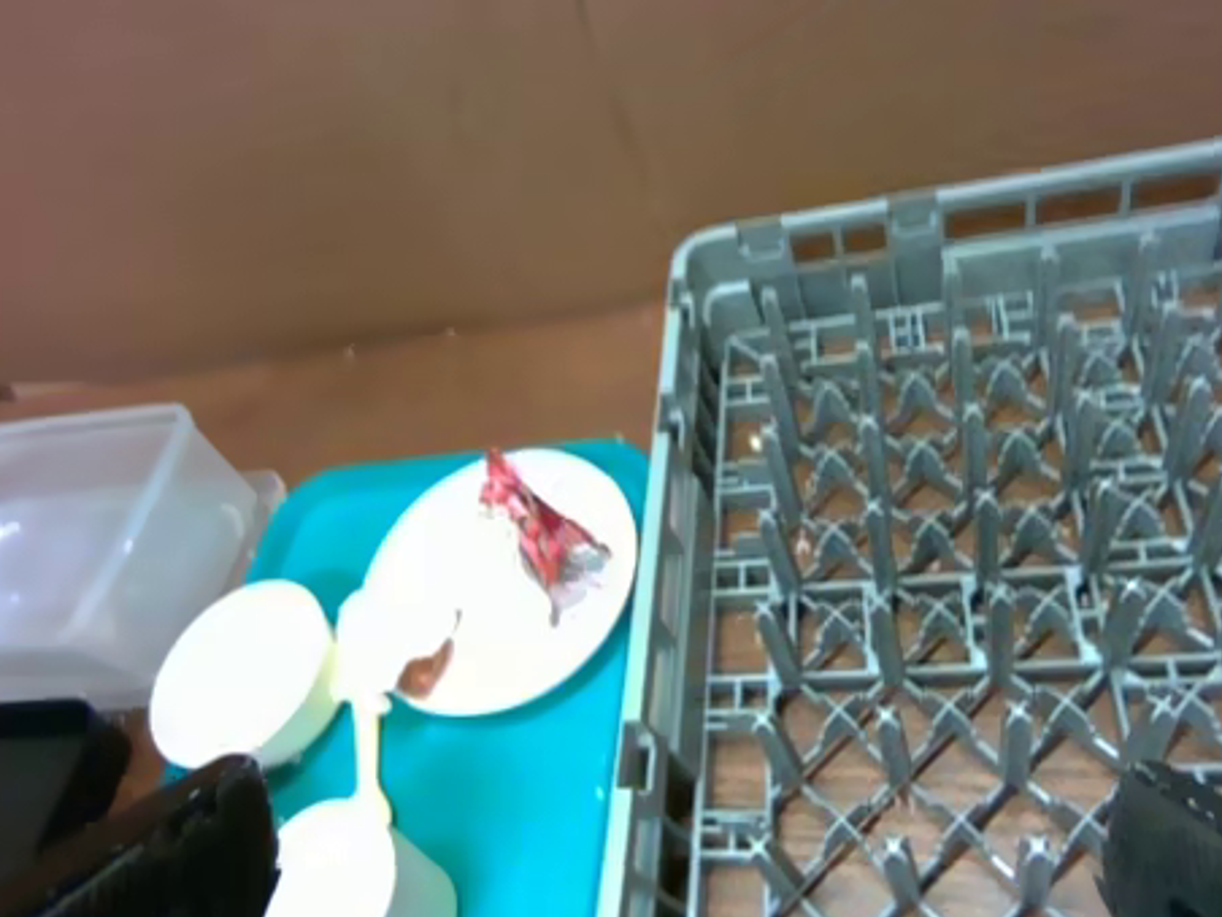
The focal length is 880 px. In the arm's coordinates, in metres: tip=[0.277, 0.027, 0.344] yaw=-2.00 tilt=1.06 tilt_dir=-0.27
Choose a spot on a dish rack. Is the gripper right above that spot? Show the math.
Dish rack: at (1047, 545)
Where the gripper would land: below the image
Gap right in the image ≈ 0.107 m
Gap up in the image ≈ 0.220 m
Image right, in the arm's axes = (cos(yaw), sin(yaw)) = (cos(-2.00), sin(-2.00)) = (-0.416, -0.909)
Image up, in the arm's axes = (-sin(yaw), cos(yaw)) = (0.909, -0.416)
Move = gap right × image right + gap up × image up = 0.107 × (-0.416, -0.909) + 0.220 × (0.909, -0.416) = (0.155, -0.189) m
New position = tip + move = (0.277, 0.027) + (0.155, -0.189) = (0.432, -0.162) m
Distance to move = √(0.155² + (-0.189)²) = 0.244 m
Lined up (within 0.02 m)? 0.244 ≥ 0.02, so no
